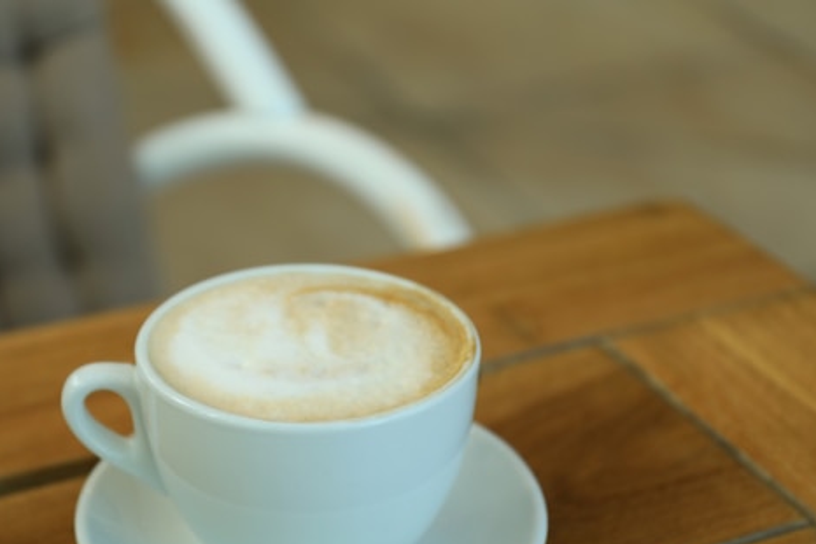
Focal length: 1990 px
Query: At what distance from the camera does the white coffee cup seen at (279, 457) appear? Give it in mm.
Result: Roughly 577 millimeters.
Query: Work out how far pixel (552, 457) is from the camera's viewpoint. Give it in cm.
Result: 69.7 centimeters.
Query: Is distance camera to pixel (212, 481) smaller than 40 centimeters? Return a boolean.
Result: false
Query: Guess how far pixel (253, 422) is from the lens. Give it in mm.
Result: Its depth is about 573 millimeters.
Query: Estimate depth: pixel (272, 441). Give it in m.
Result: Maybe 0.573 meters.
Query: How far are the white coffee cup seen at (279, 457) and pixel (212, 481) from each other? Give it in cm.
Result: Looks like 2.7 centimeters.
